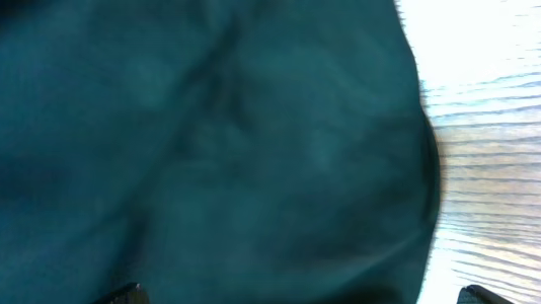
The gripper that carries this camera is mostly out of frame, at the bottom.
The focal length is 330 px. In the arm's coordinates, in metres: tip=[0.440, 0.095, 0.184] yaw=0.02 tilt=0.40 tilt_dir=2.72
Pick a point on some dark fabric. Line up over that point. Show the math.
Dark fabric: at (209, 155)
Spot straight below the gripper: (386, 168)
Error right in the image ≈ -0.143 m
Error up in the image ≈ 0.008 m
Image right, in the arm's axes = (cos(yaw), sin(yaw)) = (cos(0.02), sin(0.02)) = (1.000, 0.020)
Image up, in the arm's axes = (-sin(yaw), cos(yaw)) = (-0.020, 1.000)
Move = error right * image right + error up * image up = -0.143 * (1.000, 0.020) + 0.008 * (-0.020, 1.000) = (-0.143, 0.005) m
Goal = tip + move = (0.440, 0.095) + (-0.143, 0.005) = (0.297, 0.100) m
Length of the move = sqrt((-0.143)^2 + 0.005^2) = 0.143 m
Lined up before moving (within 0.02 m)? 0.143 >= 0.02, so no
